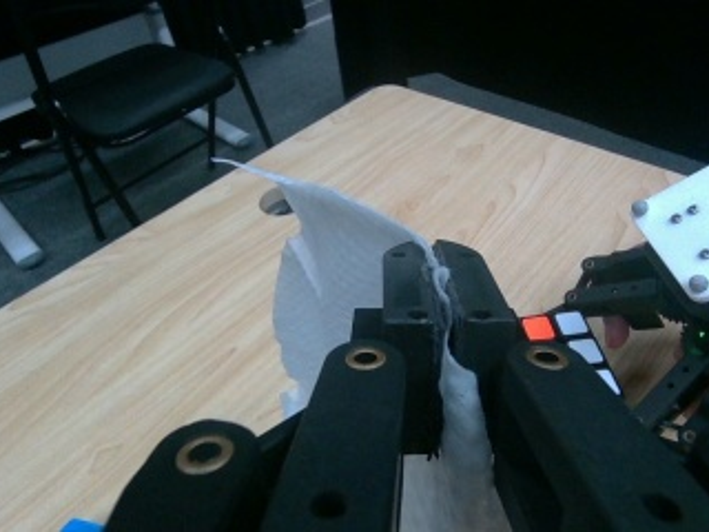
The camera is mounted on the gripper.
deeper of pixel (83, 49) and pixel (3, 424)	pixel (83, 49)
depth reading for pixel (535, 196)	433 millimeters
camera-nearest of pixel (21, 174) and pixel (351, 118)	pixel (351, 118)
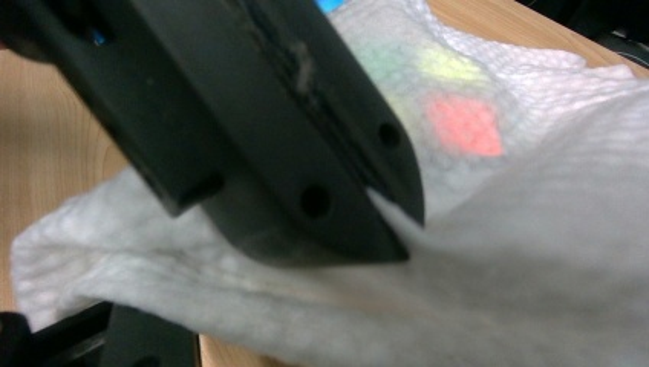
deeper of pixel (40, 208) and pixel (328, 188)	pixel (40, 208)
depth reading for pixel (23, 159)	209 millimeters
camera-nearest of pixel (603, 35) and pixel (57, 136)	pixel (57, 136)
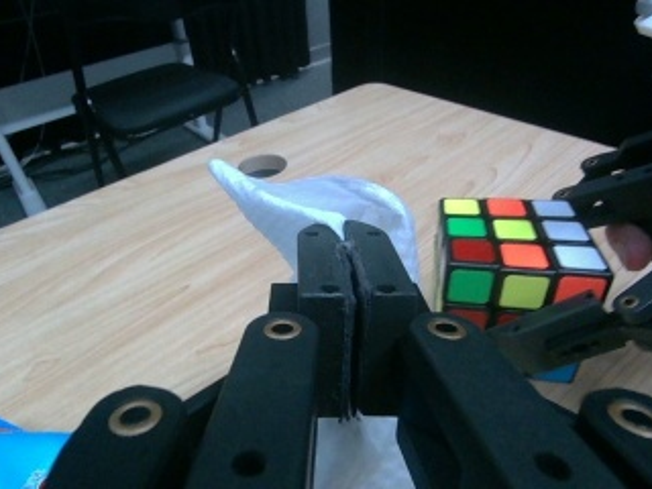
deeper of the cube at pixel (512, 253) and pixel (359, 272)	the cube at pixel (512, 253)
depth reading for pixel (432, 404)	65 millimeters
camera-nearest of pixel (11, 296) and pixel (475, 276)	pixel (475, 276)
